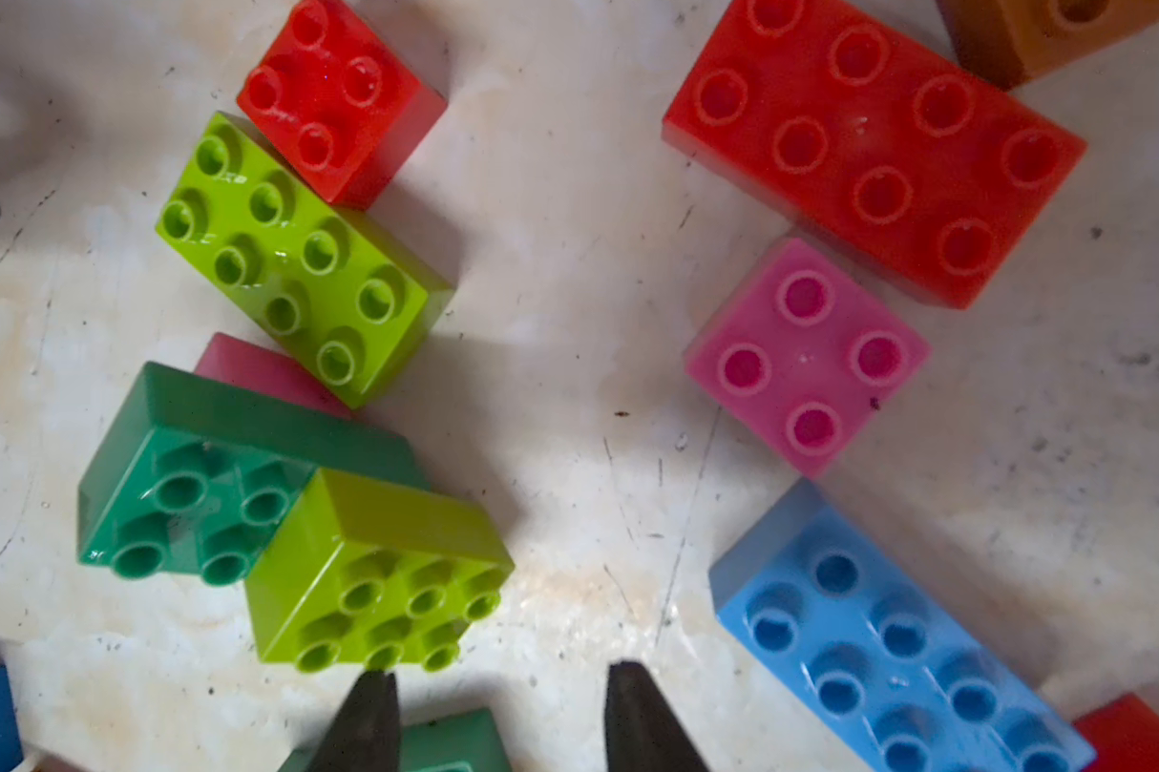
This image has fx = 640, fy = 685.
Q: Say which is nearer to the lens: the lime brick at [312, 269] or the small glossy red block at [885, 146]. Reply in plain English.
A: The nearer to the camera, of the lime brick at [312, 269] and the small glossy red block at [885, 146], is the small glossy red block.
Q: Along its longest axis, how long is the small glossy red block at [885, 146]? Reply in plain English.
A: A ruler laid along the small glossy red block at [885, 146] would read about 6.3 centimeters.
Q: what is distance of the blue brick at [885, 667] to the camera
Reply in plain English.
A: Relative to the camera, the blue brick at [885, 667] sits at a depth of 12.6 centimeters.
